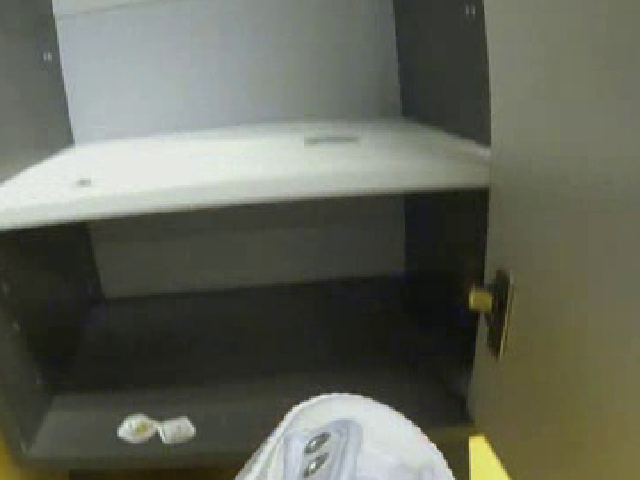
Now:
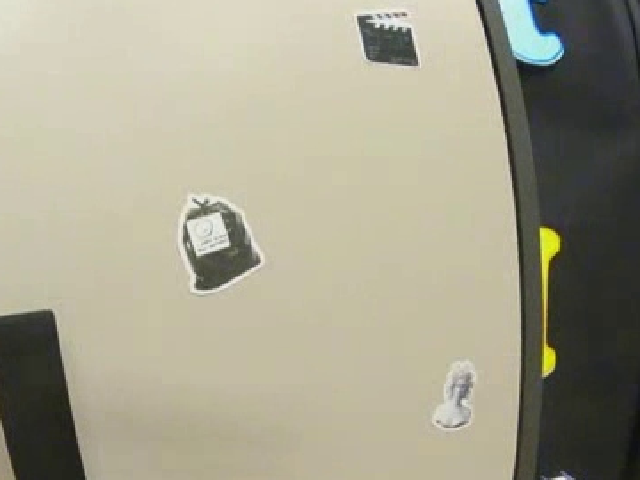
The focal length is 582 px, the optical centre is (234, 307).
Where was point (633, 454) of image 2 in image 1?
hidden
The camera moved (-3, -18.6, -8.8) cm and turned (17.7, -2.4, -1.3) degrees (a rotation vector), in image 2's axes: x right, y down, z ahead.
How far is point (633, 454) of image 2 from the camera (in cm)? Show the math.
In image 1: hidden, so can't triangulate
Depth by eye: about 101.8 cm
